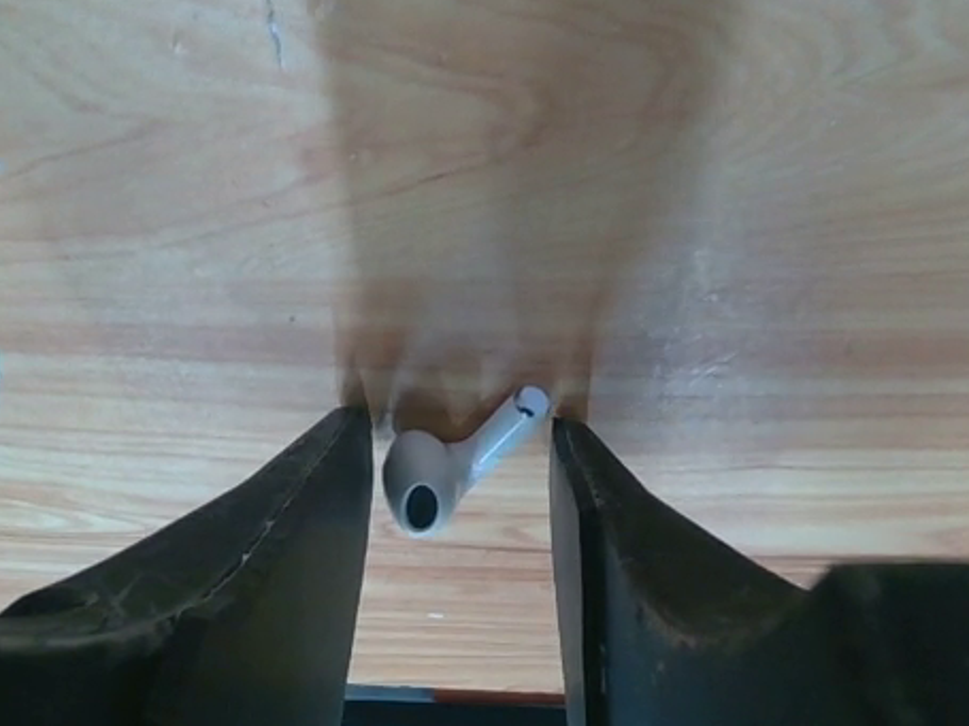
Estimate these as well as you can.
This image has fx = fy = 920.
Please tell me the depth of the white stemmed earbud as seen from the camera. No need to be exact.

The camera is 6 inches from the white stemmed earbud.

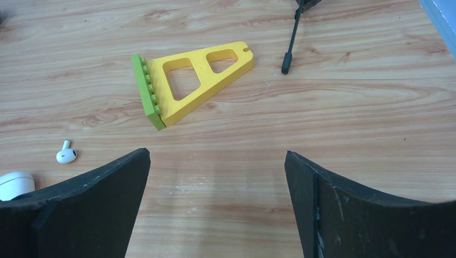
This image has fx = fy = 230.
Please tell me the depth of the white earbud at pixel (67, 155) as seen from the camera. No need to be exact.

The camera is 10 inches from the white earbud at pixel (67, 155).

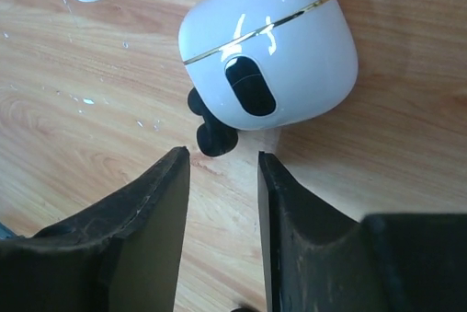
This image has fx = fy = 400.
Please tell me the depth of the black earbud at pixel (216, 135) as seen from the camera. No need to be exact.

The camera is 6 inches from the black earbud at pixel (216, 135).

